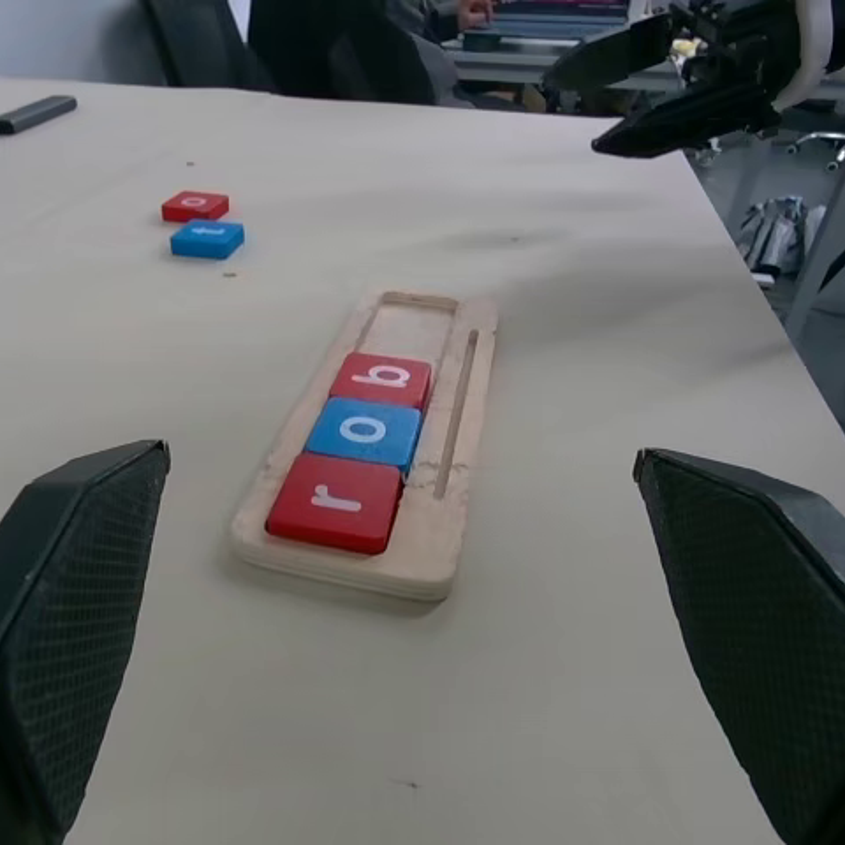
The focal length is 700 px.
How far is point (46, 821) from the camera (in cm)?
6.5
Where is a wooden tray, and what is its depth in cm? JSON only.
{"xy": [448, 333], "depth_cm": 31.8}
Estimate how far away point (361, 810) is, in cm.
14.8
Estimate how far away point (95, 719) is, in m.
0.08
